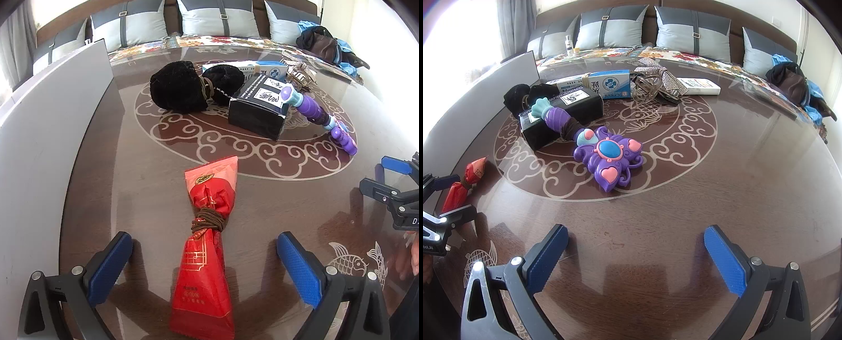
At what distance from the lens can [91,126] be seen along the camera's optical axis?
18.7cm

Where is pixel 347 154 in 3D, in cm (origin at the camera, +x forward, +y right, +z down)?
(16.7, 17.5, -2.4)

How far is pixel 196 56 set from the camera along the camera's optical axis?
355 millimetres

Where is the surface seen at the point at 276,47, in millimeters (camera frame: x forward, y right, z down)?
(812, 416, -763)

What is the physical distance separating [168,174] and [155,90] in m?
0.10

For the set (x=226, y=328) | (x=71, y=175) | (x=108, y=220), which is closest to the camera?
(x=226, y=328)

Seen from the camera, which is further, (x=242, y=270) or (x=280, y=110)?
(x=280, y=110)

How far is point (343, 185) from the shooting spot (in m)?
0.14

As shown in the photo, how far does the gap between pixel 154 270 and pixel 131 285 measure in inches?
0.80

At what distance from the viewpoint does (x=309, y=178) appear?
0.14 m

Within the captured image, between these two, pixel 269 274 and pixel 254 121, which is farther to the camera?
pixel 254 121

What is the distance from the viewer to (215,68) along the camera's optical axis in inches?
6.91

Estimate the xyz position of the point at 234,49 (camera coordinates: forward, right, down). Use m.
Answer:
(0.417, 0.075, -0.359)

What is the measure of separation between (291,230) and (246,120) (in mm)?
113

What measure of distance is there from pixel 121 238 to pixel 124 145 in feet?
0.35

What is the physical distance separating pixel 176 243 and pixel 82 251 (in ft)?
0.26

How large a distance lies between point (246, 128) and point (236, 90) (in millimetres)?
48

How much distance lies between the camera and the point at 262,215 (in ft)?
0.40

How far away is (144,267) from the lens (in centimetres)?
9.5

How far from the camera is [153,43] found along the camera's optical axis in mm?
789

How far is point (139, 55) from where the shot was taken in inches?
15.99

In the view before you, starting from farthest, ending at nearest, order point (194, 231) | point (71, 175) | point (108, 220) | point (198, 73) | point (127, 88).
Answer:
point (198, 73) > point (127, 88) > point (71, 175) > point (108, 220) > point (194, 231)
